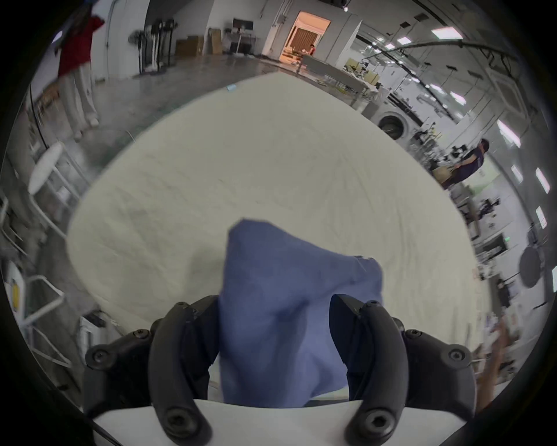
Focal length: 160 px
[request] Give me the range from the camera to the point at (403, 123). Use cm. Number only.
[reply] 136.2
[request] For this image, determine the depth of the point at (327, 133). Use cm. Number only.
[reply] 41.0
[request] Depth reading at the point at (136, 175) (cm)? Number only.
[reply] 19.2
